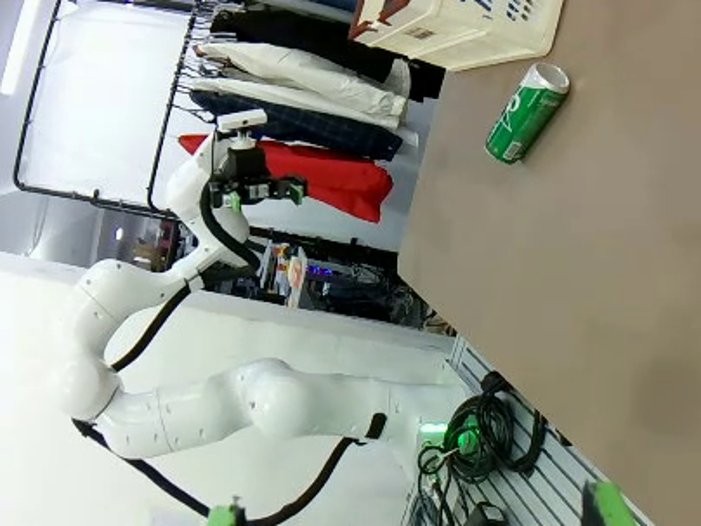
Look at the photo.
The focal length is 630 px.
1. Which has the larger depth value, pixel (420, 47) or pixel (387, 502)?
pixel (387, 502)
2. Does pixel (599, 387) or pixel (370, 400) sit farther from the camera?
pixel (370, 400)
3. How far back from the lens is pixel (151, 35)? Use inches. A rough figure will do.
105
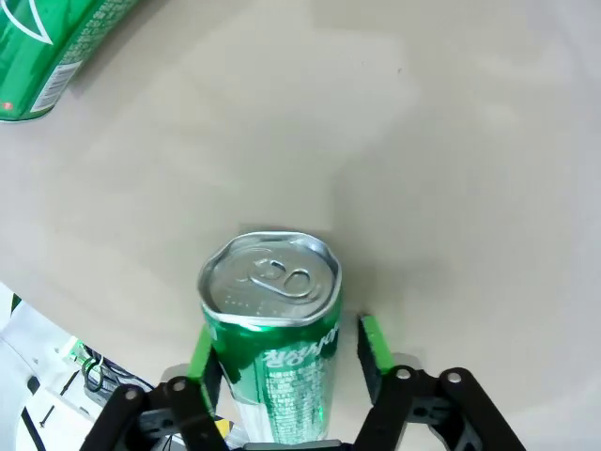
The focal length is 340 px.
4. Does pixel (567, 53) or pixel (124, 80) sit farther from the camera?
pixel (124, 80)
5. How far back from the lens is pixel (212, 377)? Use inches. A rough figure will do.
4
